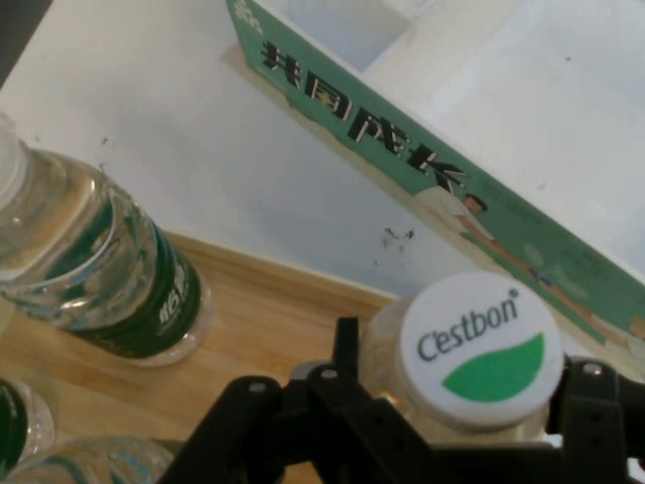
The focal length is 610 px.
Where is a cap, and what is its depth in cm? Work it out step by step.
Location: (480, 360)
Endpoints: (408, 391), (549, 311)
Span in the image = √((549 - 408)² + (391 - 311)²) = 162 px
True span ≈ 3.8 cm
Depth = focal length · true span / span in the image = 610 · 3.8 / 162 = 14.3 cm
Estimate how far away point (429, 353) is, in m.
0.134
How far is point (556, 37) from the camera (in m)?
0.391
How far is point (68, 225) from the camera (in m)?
0.202
